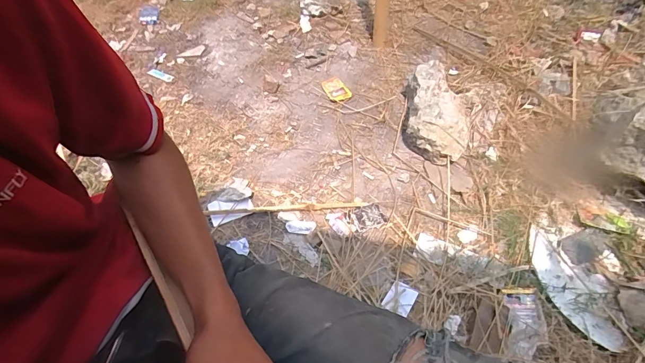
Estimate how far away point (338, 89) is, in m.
1.121
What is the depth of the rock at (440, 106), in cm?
99.2
